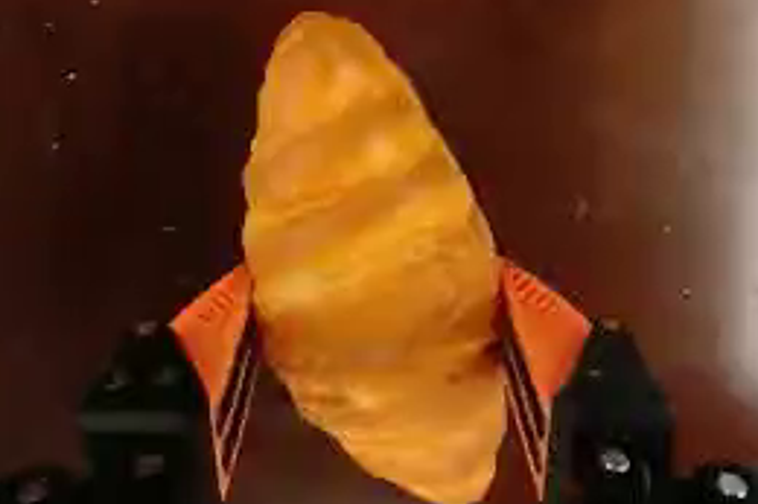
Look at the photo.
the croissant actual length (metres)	0.116
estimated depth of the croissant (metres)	0.162
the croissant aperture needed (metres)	0.060
